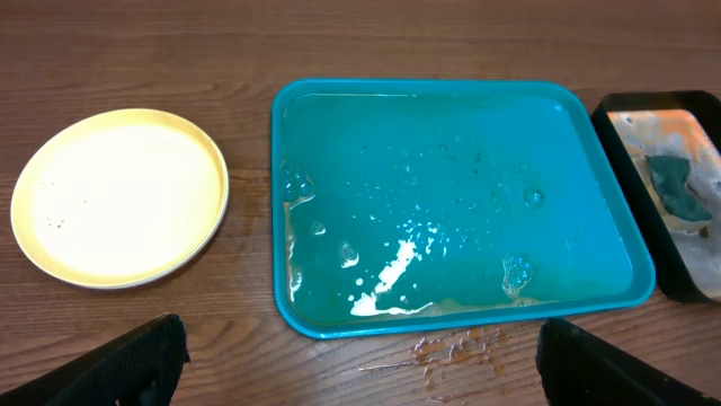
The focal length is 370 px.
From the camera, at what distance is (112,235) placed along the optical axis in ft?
1.147

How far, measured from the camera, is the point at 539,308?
373 millimetres

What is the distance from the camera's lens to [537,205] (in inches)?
16.93

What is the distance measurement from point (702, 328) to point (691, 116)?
303 millimetres

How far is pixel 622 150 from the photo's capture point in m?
0.441

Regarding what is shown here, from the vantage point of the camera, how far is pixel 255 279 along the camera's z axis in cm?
35.5

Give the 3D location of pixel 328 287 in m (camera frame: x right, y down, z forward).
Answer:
(-0.032, 0.081, 0.358)

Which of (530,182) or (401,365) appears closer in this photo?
(401,365)

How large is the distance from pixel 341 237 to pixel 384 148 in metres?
0.123

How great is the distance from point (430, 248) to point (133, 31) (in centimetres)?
46.0

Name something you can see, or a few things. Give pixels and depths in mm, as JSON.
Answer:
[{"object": "green sponge", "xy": [675, 185], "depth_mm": 438}]

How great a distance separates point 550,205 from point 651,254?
0.398 feet

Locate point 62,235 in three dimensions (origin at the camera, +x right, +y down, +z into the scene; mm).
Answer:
(-282, 29, 341)

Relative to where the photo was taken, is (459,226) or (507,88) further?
(507,88)

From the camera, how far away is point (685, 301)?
39.8 centimetres

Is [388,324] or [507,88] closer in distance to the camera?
[388,324]

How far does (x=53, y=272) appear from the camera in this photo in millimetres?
315

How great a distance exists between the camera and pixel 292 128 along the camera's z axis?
42.8 cm
